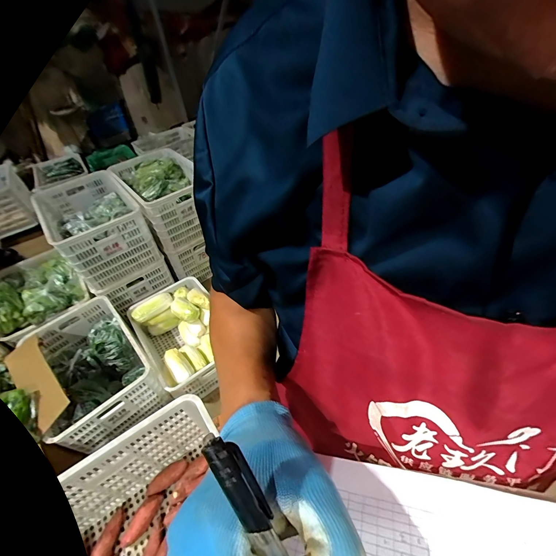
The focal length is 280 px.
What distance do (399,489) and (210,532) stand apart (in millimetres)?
153

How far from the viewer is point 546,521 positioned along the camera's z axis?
18.4 cm

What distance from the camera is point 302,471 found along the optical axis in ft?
0.551

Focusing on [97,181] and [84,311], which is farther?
[97,181]

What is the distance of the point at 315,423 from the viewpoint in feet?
0.987

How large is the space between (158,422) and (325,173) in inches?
34.83

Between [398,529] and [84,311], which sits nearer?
[398,529]

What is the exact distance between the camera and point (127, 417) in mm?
1221

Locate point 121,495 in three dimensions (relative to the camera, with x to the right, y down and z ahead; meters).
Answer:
(-0.523, 0.728, 0.932)

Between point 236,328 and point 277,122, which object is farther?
point 236,328

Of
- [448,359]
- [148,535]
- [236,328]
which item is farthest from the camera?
[148,535]

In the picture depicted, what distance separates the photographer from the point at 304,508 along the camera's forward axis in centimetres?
14.8

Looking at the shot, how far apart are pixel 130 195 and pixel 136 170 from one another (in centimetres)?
47.9

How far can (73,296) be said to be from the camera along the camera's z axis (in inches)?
58.34

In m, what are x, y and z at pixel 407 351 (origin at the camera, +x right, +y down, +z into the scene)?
(0.089, 0.051, 0.192)

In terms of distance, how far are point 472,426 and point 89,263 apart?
1581mm

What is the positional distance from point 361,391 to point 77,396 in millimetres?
1377

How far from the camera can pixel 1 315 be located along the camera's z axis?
129.7 centimetres

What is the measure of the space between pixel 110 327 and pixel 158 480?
31.42 inches

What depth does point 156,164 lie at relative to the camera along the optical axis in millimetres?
1670

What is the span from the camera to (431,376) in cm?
18.8

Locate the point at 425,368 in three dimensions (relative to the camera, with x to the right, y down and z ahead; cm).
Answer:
(10.0, 6.1, 18.8)

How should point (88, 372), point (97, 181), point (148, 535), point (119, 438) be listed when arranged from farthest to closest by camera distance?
1. point (97, 181)
2. point (88, 372)
3. point (148, 535)
4. point (119, 438)
